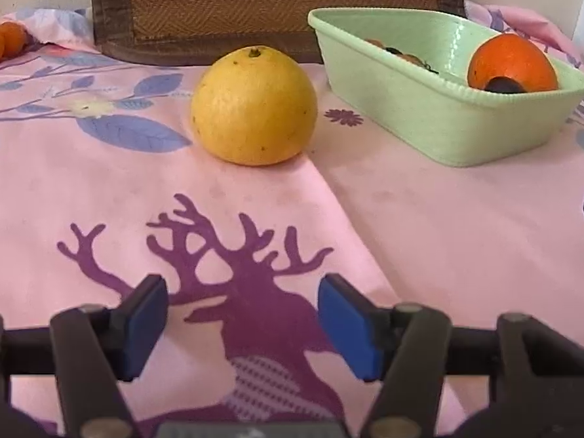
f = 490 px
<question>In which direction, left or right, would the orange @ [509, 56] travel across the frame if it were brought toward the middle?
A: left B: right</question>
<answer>A</answer>
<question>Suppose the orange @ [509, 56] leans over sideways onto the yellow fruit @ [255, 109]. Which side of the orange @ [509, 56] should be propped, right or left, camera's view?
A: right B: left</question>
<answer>B</answer>
